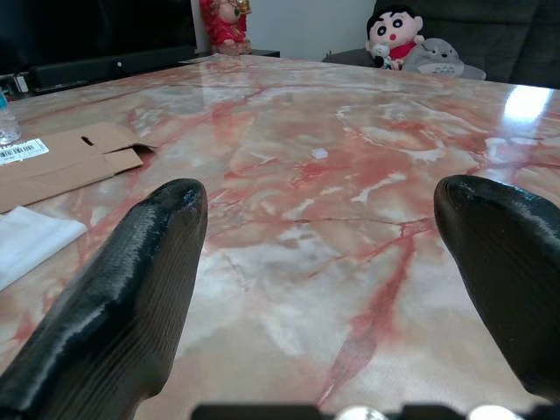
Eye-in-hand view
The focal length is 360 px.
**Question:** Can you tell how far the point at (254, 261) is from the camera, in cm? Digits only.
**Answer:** 23.9

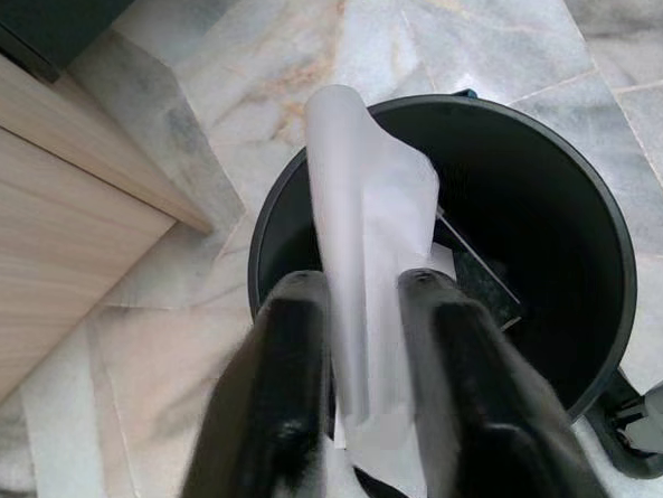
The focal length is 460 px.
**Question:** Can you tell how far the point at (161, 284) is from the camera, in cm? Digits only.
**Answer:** 66.1

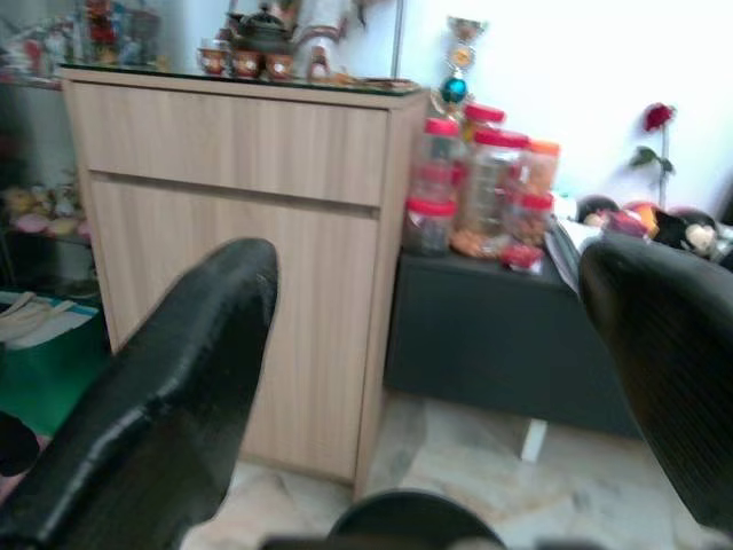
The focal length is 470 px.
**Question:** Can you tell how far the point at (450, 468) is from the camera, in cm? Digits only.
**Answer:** 113.0

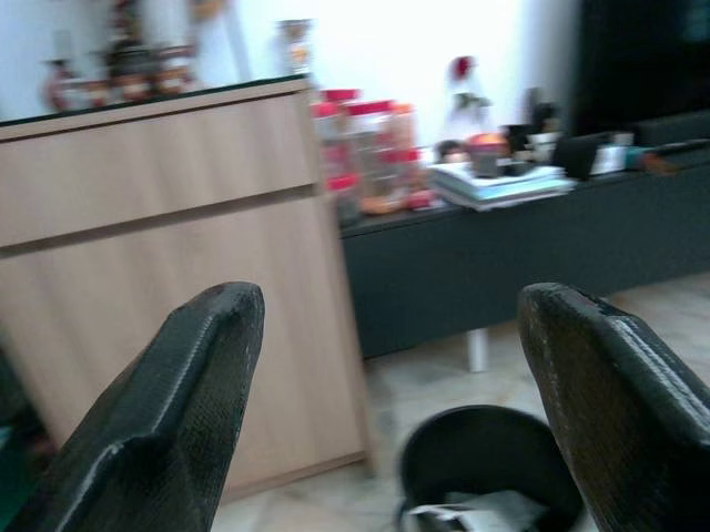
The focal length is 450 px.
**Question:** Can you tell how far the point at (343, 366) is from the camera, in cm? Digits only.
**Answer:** 89.5

